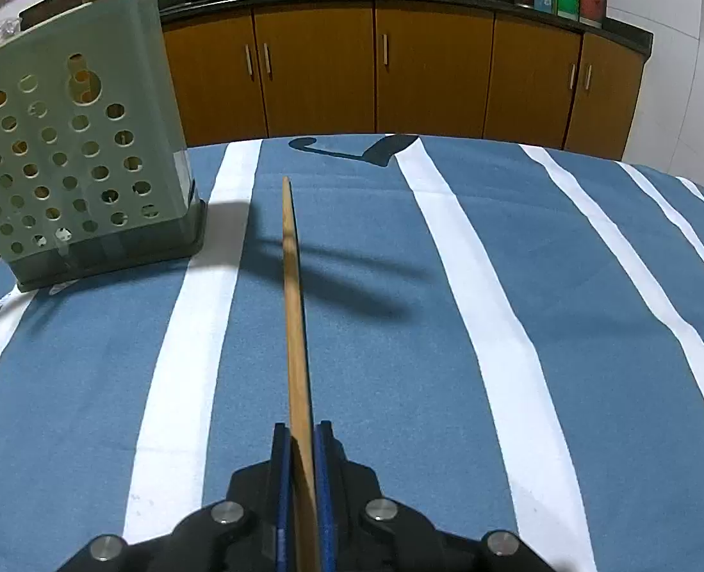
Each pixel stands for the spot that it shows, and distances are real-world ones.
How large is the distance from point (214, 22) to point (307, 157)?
44.07 inches

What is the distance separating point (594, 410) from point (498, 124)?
149.1 centimetres

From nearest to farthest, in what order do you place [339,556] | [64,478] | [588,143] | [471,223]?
1. [339,556]
2. [64,478]
3. [471,223]
4. [588,143]

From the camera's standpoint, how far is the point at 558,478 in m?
0.118

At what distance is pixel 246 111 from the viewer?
1255 millimetres

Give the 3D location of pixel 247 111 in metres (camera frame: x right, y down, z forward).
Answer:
(-0.343, -0.622, 1.255)

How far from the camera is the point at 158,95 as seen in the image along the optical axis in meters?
0.148

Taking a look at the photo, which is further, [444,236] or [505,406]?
[444,236]

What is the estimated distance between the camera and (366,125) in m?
1.352

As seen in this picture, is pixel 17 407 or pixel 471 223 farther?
pixel 471 223

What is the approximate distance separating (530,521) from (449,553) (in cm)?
6.4

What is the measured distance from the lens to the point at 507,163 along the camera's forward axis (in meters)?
0.305

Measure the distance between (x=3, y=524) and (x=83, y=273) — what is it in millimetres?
148

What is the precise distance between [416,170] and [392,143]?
0.052 m

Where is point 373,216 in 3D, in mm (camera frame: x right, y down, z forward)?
(13, -42, 233)

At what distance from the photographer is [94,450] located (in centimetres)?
11.8

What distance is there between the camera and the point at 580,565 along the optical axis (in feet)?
0.303

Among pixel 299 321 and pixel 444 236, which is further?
pixel 444 236

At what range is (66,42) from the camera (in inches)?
4.25

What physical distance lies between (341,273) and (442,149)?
7.19 inches

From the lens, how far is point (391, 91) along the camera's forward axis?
49.95 inches

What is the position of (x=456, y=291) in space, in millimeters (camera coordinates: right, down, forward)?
(51, 2, 187)

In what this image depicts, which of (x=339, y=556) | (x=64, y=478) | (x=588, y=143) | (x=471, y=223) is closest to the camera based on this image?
(x=339, y=556)
